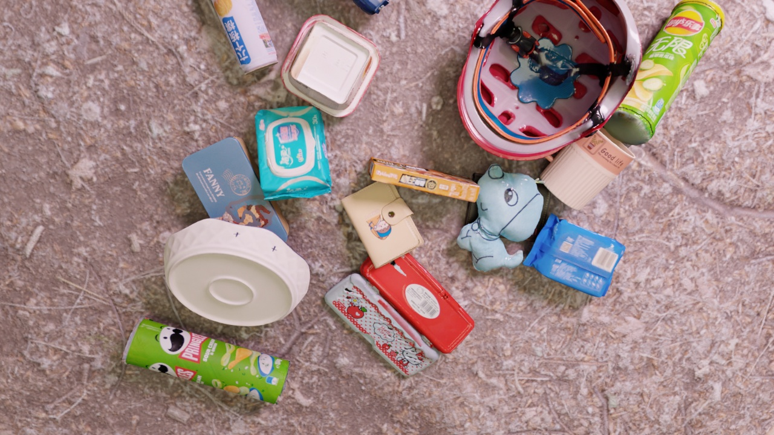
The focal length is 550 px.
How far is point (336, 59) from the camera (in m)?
0.669
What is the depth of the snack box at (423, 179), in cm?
79.7
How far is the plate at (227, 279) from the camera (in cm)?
77.3
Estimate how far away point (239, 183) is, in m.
0.757
